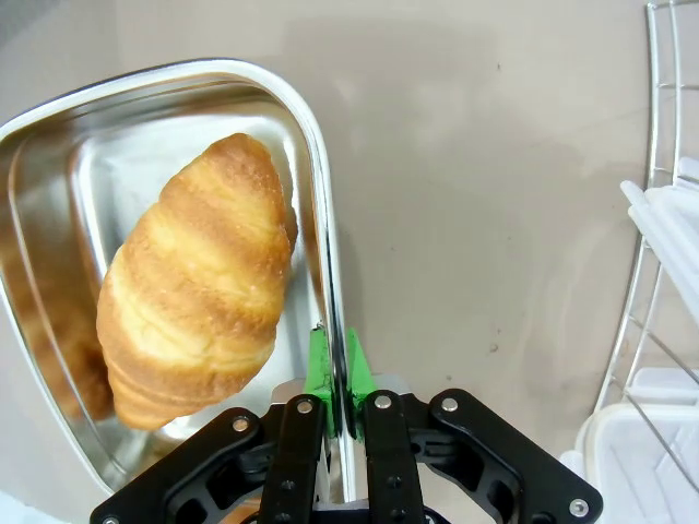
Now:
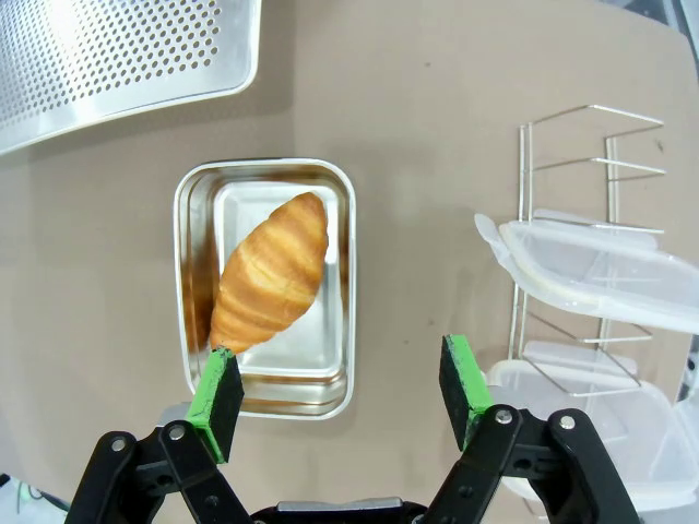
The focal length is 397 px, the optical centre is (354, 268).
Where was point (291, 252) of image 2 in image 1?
[205, 279]
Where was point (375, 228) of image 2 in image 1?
[388, 188]
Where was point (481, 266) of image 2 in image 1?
[582, 254]
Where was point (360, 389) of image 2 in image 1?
hidden
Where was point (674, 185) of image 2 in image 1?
out of view
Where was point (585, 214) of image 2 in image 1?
out of view
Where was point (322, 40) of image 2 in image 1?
out of view
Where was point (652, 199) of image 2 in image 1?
out of view
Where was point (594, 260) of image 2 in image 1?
out of view
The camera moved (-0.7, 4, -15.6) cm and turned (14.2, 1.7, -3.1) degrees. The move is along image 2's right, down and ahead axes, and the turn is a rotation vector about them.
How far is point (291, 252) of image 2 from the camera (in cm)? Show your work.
Match in image 1: (205, 279)
Lens distortion: too large to triangulate
Depth by eye ≈ 26.6 cm
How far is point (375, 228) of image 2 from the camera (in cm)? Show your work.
Match in image 1: (388, 188)
Lens distortion: small
Without the rotation = (388, 188) rotated by (-14.2, -1.7, 3.1) degrees = (377, 289)
Disparity in y = 289 - 228 = 61 px
Pixels from centre = 289 - 268 = 21 px
Depth = (focal length * move down - pixels from centre * move ahead) / disparity = (397 * 4 - 21 * (-15.6)) / 61 = (1588 - (-327.6)) / 61 = 1915.6 / 61 = 31.4 cm
